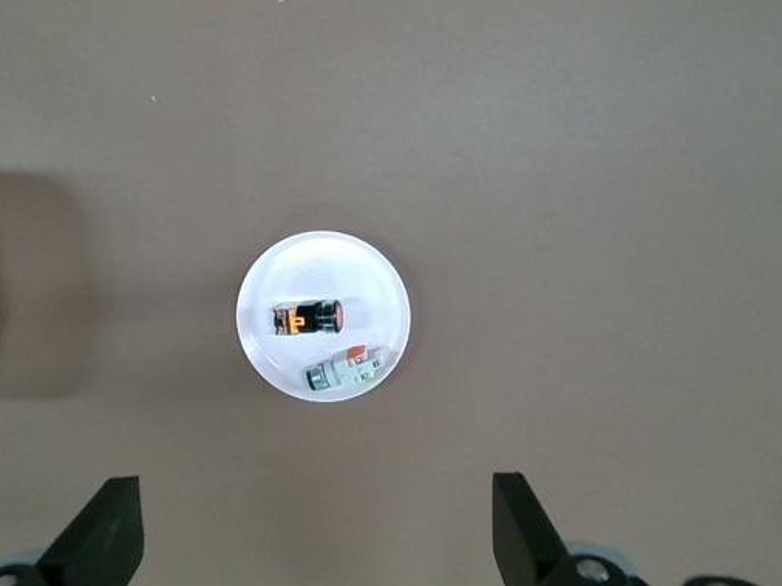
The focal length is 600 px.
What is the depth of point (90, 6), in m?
0.621
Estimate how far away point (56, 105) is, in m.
0.637
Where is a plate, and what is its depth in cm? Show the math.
Position in the image: (309, 266)
Edges: (237, 316), (410, 316)
Apparent size = 410 - 237 = 173 px
Actual size ~ 18.5 cm
Depth = focal length * actual size / apparent size = 600 * 18.5 / 173 = 64.2 cm
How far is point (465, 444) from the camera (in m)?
0.664
